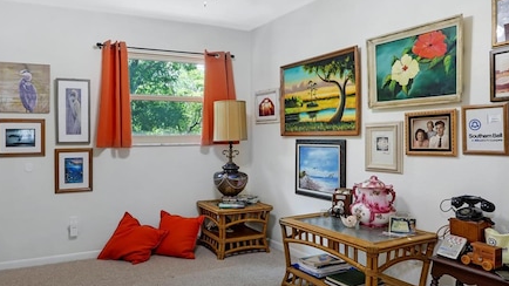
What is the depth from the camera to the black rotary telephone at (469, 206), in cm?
227.1
